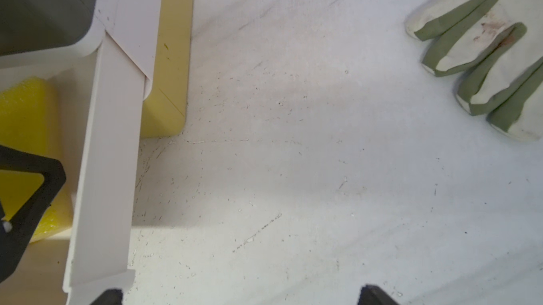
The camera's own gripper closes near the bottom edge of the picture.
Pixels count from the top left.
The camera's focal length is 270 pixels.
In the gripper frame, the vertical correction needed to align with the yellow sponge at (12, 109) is 1.9 centimeters up.
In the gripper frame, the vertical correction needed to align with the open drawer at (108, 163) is 0.4 centimeters up.
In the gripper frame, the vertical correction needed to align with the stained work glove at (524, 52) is 5.3 centimeters up.
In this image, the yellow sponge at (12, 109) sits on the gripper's left.
